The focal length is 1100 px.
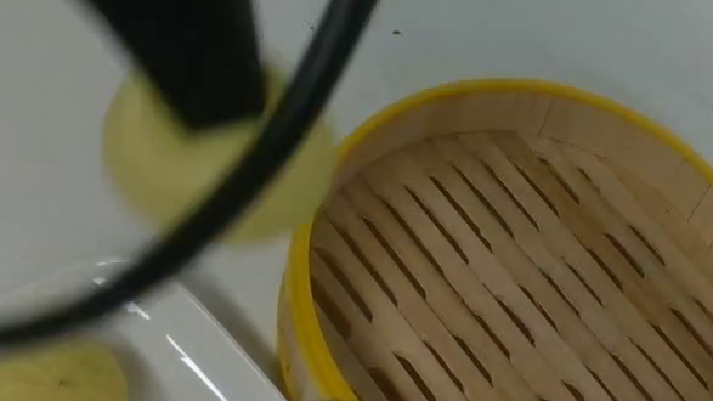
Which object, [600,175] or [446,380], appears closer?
[446,380]

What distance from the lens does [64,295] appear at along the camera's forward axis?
51.2cm

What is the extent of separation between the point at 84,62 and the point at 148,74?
33.3cm

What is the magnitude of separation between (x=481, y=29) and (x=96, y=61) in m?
0.214

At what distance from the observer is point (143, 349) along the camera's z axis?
0.496m

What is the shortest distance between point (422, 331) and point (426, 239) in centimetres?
4.9

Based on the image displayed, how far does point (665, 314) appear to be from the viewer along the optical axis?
516 millimetres

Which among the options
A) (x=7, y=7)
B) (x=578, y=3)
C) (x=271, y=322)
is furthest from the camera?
(x=578, y=3)

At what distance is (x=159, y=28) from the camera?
266 mm

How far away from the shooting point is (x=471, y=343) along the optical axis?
0.495 meters

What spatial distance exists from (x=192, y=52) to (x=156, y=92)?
0.016 metres

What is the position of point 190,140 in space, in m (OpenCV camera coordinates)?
(-0.043, -0.016, 0.296)

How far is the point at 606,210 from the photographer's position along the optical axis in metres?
0.547

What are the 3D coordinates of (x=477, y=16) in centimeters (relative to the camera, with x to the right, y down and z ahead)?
(7.2, -11.0, 65.3)

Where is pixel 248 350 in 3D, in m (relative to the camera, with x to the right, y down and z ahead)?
(-0.048, 0.068, 0.510)

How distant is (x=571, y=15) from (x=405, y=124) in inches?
7.42

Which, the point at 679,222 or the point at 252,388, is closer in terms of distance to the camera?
the point at 252,388

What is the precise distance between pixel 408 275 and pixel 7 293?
0.573 ft

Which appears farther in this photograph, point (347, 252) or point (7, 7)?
point (7, 7)

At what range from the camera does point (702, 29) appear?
0.673 meters

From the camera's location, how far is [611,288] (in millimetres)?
521

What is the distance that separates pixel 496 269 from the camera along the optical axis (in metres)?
0.519

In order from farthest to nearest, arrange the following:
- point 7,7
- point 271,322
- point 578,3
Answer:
point 578,3
point 7,7
point 271,322
